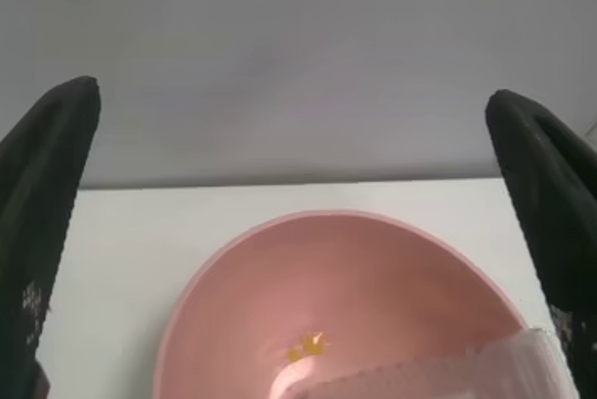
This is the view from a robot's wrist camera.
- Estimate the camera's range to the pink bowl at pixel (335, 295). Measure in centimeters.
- 26.6 centimeters.
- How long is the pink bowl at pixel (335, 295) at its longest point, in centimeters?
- 13.1 centimeters.
